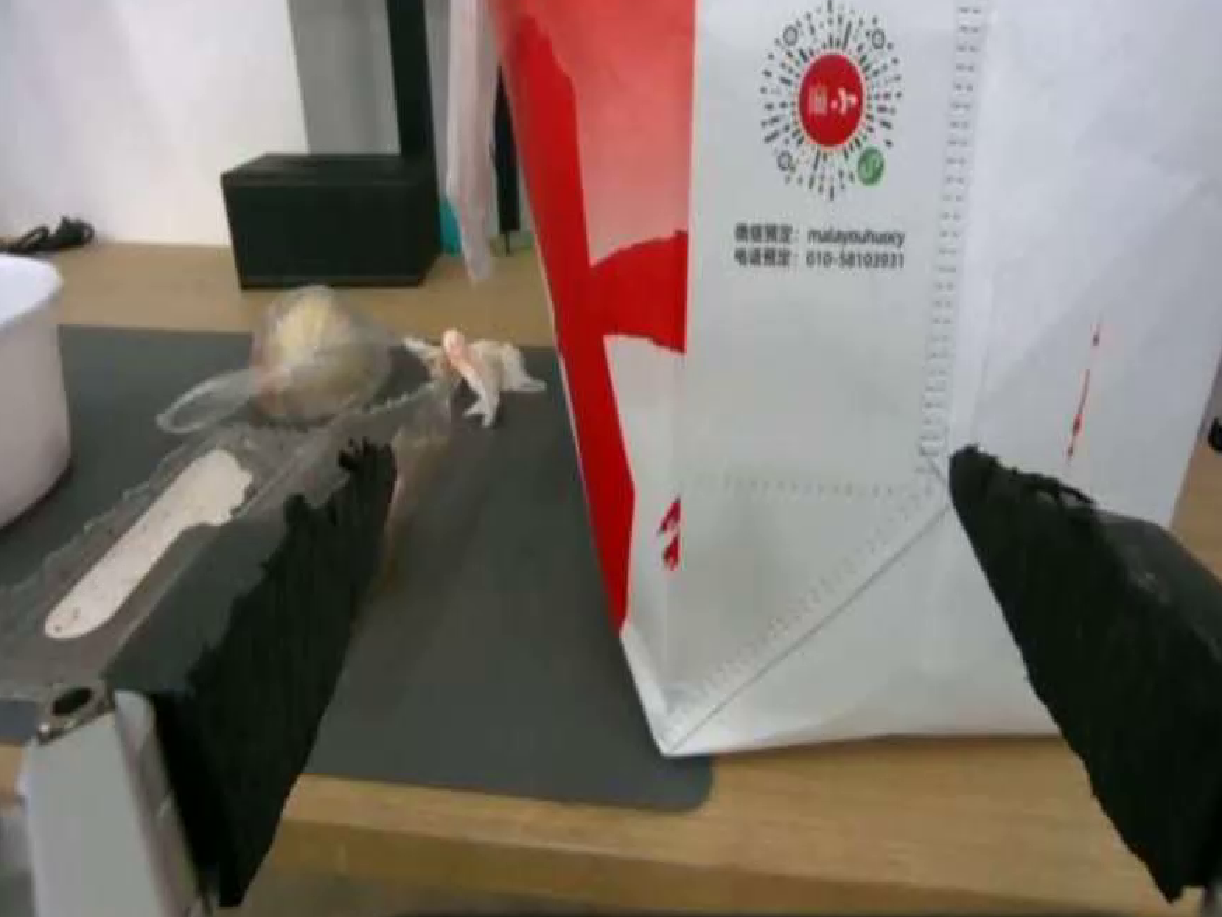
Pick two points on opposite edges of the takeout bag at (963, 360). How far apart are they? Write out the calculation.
Physical size ≈ 25.3 cm
Endpoints: (561, 360), (1218, 360)
Size in pixels = 1218 - 561 = 657 px
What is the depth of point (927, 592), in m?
0.267
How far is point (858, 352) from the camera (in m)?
0.239
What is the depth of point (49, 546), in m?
0.396
